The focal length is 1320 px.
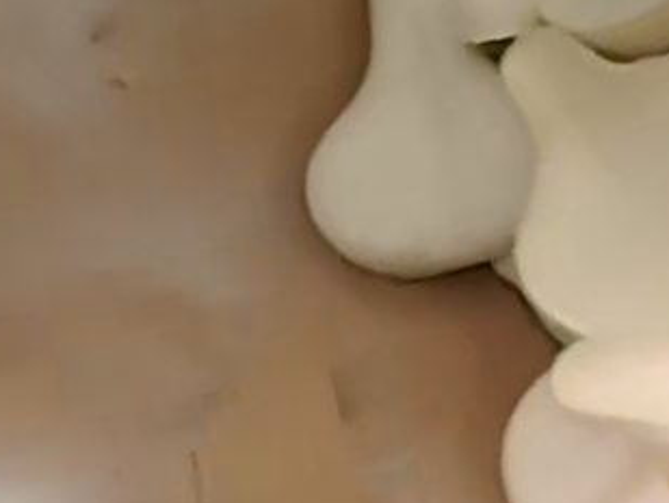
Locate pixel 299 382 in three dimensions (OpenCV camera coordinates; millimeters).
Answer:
(-23, 87, 874)

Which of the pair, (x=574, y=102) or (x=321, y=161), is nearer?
(x=574, y=102)

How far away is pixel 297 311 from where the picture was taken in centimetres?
93.8

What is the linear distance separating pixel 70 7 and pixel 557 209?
0.37m

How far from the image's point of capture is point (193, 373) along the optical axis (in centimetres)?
86.5

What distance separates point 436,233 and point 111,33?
0.882 ft

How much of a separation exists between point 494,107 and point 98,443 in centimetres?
35.3

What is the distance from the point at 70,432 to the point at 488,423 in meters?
0.27

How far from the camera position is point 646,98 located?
2.651 feet

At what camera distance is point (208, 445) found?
822 mm

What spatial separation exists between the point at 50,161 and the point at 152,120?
0.259 ft

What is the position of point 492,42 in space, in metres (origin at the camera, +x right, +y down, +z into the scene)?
(0.111, -0.146, 0.920)

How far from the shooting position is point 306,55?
3.273ft

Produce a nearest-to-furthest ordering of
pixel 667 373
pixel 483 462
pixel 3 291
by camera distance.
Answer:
1. pixel 667 373
2. pixel 483 462
3. pixel 3 291

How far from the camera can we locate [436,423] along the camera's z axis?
2.835 feet

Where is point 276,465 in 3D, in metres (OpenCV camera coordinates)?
(-0.036, 0.132, 0.818)

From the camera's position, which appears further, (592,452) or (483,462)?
(483,462)

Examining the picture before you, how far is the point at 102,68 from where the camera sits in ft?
3.07

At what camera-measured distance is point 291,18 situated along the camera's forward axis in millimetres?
989

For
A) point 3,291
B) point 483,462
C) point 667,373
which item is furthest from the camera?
point 3,291

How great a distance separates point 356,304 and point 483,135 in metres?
0.15

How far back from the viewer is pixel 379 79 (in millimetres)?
947

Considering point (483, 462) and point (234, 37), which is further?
point (234, 37)
